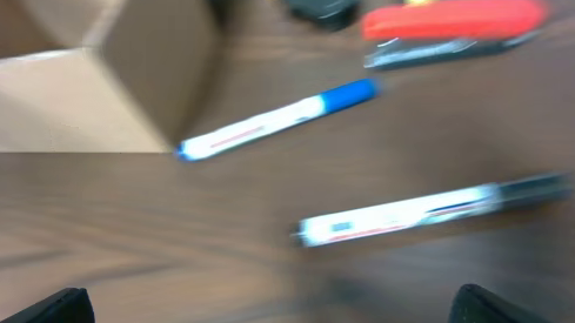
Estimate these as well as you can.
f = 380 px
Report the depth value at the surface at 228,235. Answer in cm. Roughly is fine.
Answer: Around 23 cm.
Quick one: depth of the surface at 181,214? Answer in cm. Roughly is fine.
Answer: Around 25 cm.
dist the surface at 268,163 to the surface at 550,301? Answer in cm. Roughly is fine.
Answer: Around 17 cm.
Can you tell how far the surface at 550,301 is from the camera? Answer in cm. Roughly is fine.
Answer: Around 18 cm.
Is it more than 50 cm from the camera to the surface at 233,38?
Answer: No.
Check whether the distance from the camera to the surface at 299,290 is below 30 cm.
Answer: Yes.
